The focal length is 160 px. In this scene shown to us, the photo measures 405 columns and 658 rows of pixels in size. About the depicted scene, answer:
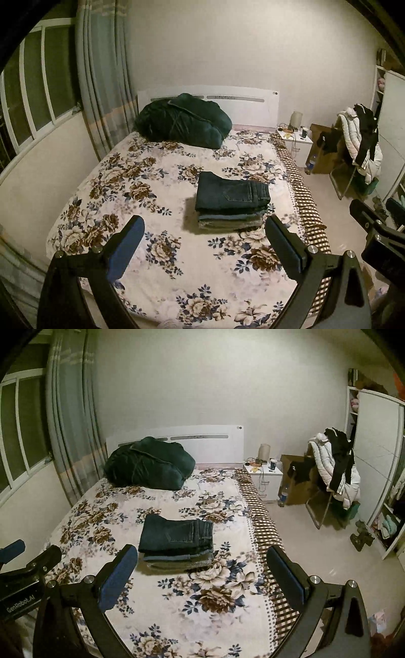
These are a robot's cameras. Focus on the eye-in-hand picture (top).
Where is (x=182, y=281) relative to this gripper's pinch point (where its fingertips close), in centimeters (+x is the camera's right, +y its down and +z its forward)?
(-8.7, 42.9, 39.3)

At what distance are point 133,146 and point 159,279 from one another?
1202mm

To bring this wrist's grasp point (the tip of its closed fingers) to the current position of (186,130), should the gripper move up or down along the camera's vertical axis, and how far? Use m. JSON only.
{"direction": "up", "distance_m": 0.393}

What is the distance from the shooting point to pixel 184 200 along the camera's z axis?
2.880 ft

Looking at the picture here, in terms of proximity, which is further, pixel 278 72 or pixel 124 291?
pixel 278 72

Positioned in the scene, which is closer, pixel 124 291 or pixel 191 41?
pixel 124 291

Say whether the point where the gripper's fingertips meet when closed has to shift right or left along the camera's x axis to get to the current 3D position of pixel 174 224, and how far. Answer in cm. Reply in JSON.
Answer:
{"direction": "left", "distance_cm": 14.4}

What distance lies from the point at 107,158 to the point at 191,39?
1.59 metres

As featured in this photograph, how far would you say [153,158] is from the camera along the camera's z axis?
120.7cm

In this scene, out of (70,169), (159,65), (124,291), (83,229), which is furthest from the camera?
(159,65)

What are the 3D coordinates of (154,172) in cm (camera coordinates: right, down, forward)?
(-35.0, 0.8, 107.8)

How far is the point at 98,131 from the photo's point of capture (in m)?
1.31

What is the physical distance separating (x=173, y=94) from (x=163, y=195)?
4.458 feet

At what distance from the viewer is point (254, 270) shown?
54.3 cm

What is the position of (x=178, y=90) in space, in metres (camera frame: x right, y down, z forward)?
(-0.300, -0.971, 1.674)

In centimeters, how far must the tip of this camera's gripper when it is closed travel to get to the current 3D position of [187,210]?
71.5

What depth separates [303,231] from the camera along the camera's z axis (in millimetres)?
648

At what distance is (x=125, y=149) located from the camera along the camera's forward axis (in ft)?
4.36

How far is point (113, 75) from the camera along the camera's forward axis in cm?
134.1

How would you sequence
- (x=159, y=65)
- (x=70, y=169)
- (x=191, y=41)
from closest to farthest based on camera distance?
1. (x=70, y=169)
2. (x=191, y=41)
3. (x=159, y=65)

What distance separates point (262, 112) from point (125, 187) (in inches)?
64.82

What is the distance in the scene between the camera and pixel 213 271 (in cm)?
55.8

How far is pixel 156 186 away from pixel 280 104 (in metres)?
1.69

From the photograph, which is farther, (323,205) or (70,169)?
(323,205)

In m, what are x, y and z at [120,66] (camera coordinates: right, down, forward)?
(-0.992, -1.256, 1.346)

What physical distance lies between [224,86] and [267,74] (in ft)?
1.77

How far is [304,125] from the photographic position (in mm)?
1715
